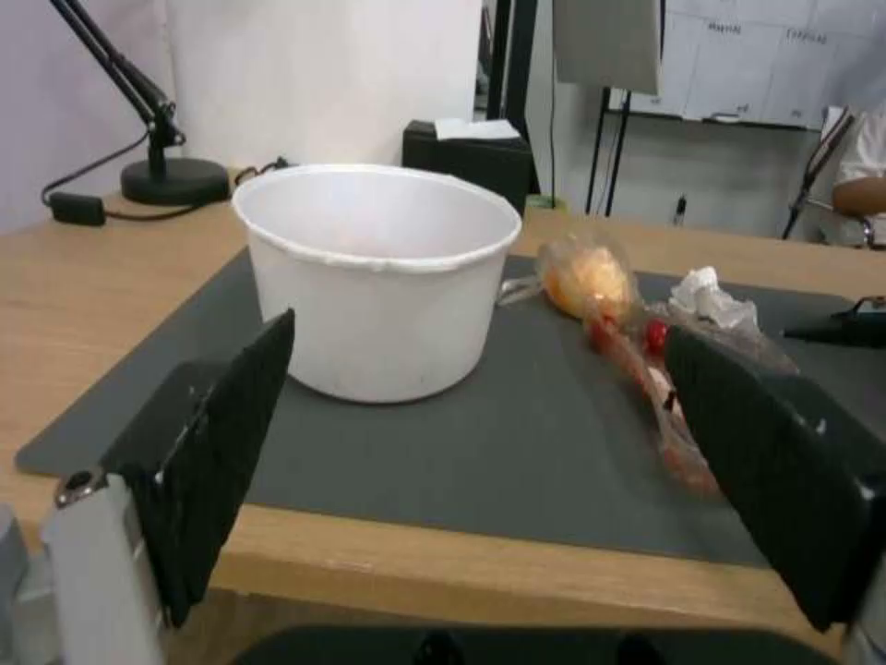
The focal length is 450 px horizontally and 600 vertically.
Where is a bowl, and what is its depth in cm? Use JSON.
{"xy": [378, 278], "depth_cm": 26.6}
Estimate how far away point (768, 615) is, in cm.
22.0
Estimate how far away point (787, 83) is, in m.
2.54
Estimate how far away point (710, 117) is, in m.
2.59
